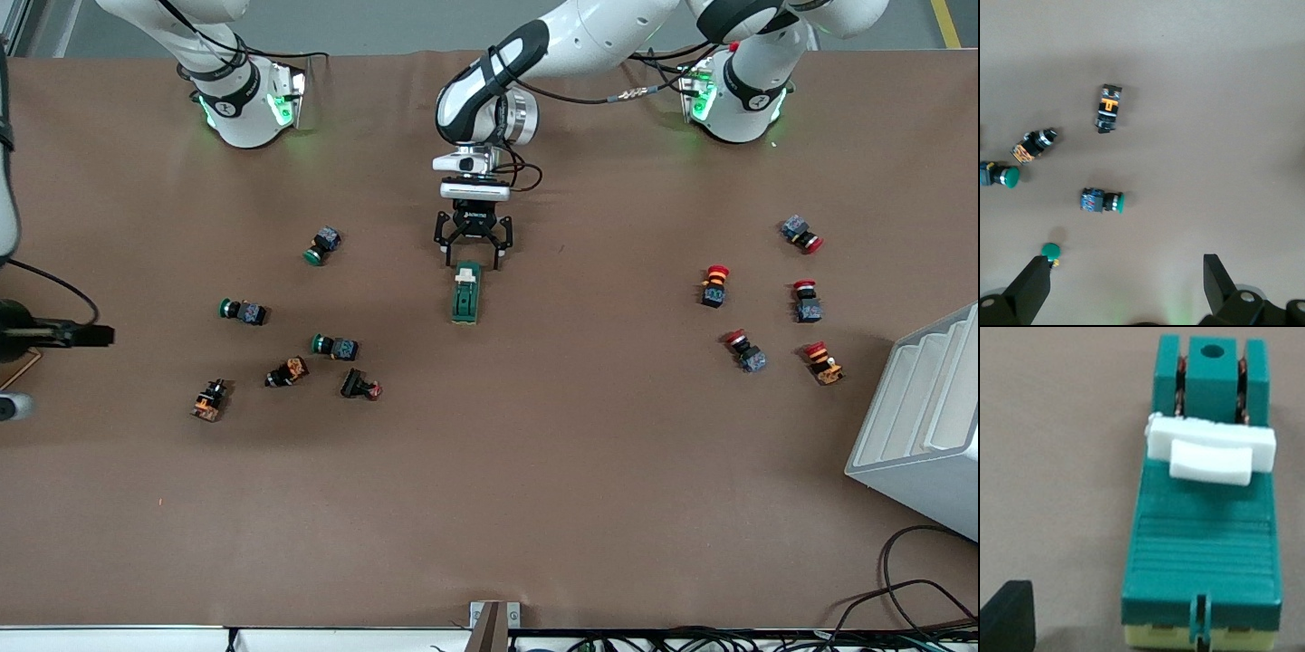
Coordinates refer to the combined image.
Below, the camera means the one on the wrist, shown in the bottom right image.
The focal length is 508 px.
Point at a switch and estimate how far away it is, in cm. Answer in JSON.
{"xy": [1207, 518], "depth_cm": 15.3}
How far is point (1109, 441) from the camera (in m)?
0.219
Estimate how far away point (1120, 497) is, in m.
0.196
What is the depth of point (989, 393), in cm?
23.8
